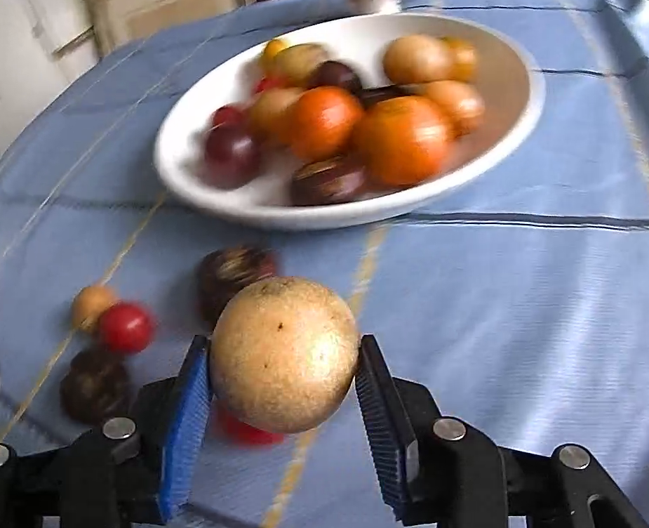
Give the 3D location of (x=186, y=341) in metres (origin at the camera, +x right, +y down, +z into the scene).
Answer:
(-0.068, 0.039, 0.206)

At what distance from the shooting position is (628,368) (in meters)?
0.14

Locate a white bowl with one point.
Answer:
(508,123)

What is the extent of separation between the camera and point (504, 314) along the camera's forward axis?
176 millimetres

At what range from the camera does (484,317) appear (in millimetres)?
178

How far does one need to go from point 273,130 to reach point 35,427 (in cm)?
22.5

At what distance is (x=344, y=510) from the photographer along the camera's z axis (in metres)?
0.14

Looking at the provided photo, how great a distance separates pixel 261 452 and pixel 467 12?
457mm

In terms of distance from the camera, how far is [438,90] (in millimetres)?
223

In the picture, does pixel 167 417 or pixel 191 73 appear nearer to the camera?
pixel 167 417

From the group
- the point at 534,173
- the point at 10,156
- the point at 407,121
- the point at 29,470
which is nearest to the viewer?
the point at 29,470

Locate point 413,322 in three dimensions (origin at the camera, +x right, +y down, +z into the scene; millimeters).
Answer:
(39, 26, 186)

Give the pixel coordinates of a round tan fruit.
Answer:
(283,353)

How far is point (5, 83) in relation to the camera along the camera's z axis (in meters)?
1.07

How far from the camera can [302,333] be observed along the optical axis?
0.11 meters

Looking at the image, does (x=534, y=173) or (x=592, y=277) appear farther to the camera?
(x=534, y=173)

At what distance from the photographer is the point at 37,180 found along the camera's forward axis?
0.38m

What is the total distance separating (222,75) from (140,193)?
0.402ft

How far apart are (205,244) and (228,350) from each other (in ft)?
0.49
